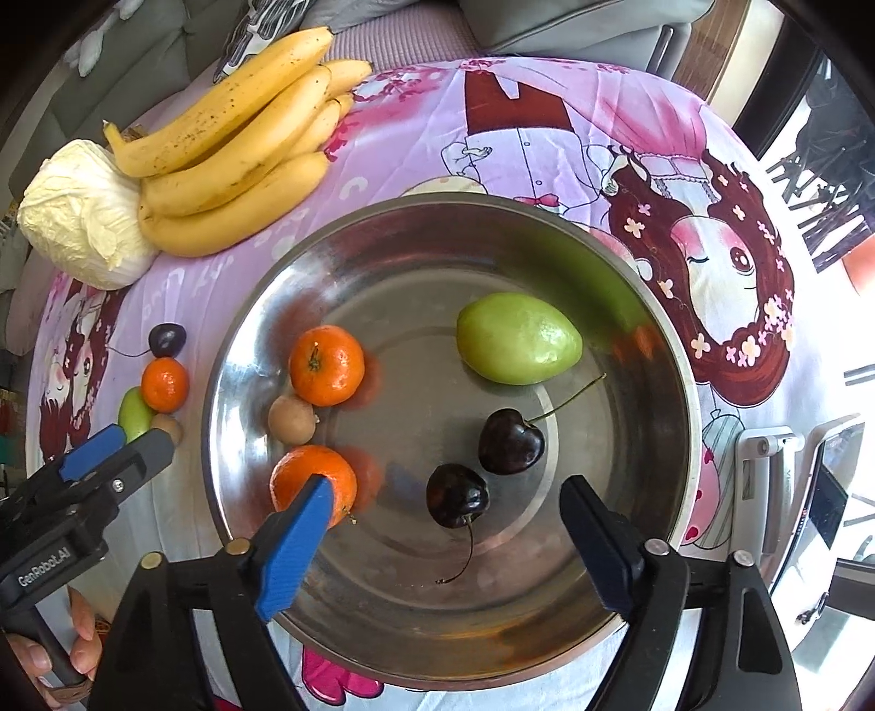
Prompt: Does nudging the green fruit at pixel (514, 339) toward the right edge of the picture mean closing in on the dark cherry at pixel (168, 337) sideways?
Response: no

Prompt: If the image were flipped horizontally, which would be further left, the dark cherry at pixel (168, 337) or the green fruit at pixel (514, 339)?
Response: the green fruit

